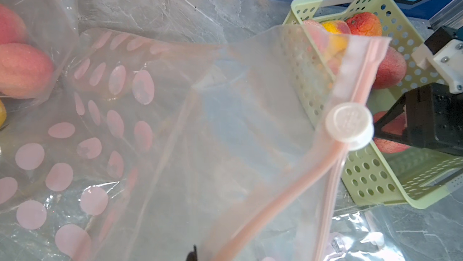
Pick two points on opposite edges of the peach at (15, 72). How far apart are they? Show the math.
True size ~ 5.9 cm
Edge pixels: (5, 94), (29, 45)
Apparent size = sqrt((29 - 5)**2 + (94 - 45)**2) = 55 px
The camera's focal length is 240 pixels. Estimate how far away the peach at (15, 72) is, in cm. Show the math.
Distance = focal length * true size / apparent size = 240 * 5.9 / 55 = 25.7 cm
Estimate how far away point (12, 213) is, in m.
0.258
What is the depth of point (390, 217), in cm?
34.8
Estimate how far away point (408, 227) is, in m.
0.349
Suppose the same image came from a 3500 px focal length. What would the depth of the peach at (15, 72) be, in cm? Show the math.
Distance = focal length * true size / apparent size = 3500 * 5.9 / 55 = 375.5 cm
